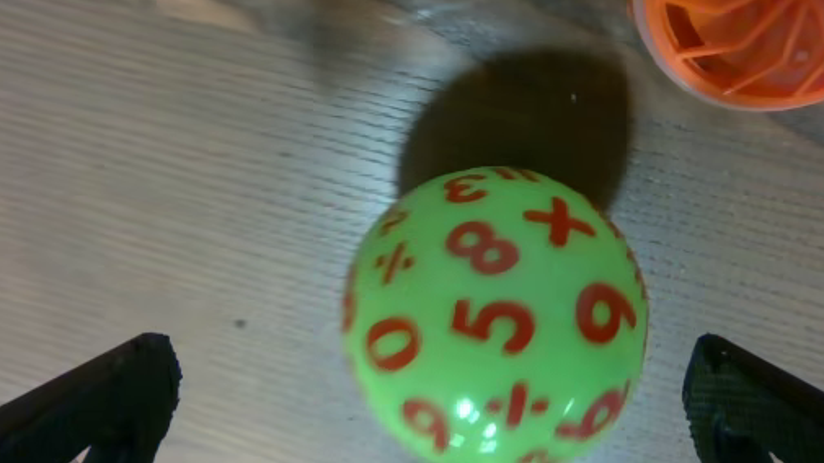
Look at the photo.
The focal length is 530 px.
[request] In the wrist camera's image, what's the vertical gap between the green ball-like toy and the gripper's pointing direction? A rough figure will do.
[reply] Up by 1 cm.
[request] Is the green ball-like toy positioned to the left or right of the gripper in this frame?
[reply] Right.
